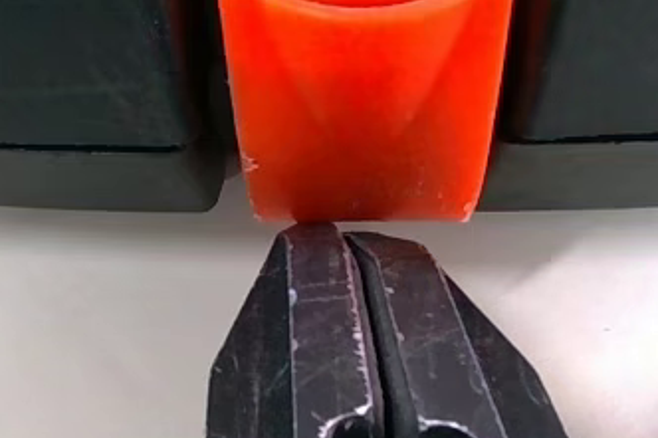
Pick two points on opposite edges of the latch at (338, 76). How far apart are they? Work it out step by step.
Actual span ≈ 2.6 cm
Opposite edges: (229, 79), (504, 72)
Span in the image = √((504 - 229)² + (79 - 72)²) = 275 px
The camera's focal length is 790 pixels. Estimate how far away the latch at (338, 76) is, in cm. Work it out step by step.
Distance from the camera = focal length × actual span / span in the image = 790 × 2.6 / 275 = 7.5 cm
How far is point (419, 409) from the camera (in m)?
0.064
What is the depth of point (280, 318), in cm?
7.5
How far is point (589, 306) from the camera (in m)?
0.107
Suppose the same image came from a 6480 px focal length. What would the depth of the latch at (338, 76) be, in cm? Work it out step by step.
Distance from the camera = focal length × actual span / span in the image = 6480 × 2.6 / 275 = 61.3 cm
